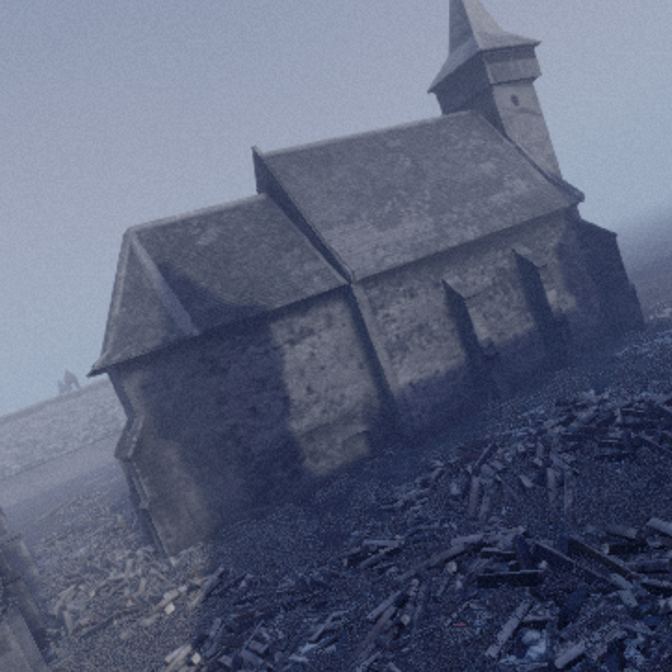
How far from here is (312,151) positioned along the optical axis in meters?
27.0

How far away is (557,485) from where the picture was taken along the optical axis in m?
13.4

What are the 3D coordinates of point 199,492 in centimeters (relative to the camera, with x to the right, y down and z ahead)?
(-483, 570, 2137)

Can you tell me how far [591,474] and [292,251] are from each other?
14.7 meters

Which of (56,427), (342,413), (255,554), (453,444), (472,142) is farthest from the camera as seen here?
(56,427)

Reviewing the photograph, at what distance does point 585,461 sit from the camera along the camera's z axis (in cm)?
1470

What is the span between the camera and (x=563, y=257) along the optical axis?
27.9m

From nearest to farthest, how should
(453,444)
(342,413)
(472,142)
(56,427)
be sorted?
(453,444)
(342,413)
(472,142)
(56,427)

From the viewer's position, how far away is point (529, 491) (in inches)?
528

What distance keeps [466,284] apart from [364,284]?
4482 mm

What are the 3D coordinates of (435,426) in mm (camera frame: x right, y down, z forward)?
(4085, 3685, 23548)

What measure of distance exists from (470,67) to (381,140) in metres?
6.74

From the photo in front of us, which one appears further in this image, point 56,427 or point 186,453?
point 56,427

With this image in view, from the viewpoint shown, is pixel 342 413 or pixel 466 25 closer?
pixel 342 413

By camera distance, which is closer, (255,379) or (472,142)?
(255,379)

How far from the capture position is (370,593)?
11796 millimetres

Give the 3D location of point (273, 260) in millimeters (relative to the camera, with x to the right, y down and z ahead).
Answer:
(-2267, -2778, 23309)

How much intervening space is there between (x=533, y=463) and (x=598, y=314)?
16.2m

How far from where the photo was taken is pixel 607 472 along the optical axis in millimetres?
13259

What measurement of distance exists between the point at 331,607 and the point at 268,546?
4985mm

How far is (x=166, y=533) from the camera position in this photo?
20879 millimetres

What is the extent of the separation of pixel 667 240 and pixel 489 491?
72.7m

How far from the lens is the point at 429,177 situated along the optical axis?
1083 inches
